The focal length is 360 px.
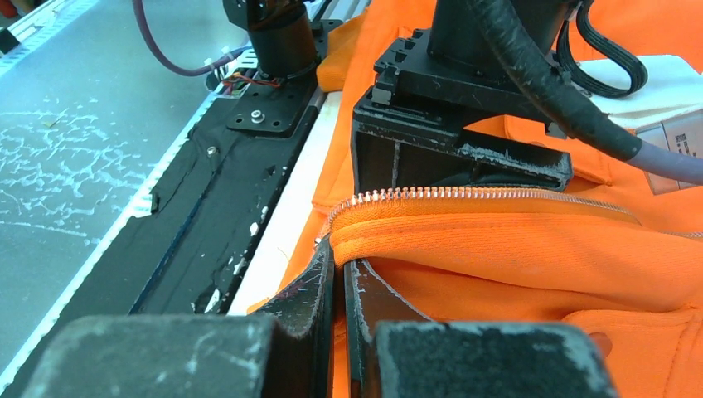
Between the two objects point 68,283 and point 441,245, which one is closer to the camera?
point 441,245

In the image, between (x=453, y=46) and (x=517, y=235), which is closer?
(x=517, y=235)

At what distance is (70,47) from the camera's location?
1.667ft

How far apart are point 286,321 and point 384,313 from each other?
0.021 meters

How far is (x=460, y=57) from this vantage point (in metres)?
0.160

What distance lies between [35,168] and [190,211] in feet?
0.646

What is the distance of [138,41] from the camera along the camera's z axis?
49.4cm

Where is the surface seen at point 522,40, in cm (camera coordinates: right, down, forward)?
(5.1, -4.8, 10.5)

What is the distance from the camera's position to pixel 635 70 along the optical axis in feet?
0.566

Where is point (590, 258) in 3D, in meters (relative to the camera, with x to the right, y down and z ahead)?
(0.090, 0.021, 0.133)

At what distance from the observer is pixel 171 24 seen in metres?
0.512

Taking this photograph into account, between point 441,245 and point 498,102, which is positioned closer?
point 441,245

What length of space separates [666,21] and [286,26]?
328 mm

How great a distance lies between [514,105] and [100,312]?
11.43 inches

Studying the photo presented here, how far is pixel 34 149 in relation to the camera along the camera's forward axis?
37.3 cm

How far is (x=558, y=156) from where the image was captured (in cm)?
15.7

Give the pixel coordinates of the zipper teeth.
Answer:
(431, 192)

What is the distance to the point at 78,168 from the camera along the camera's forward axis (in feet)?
1.132
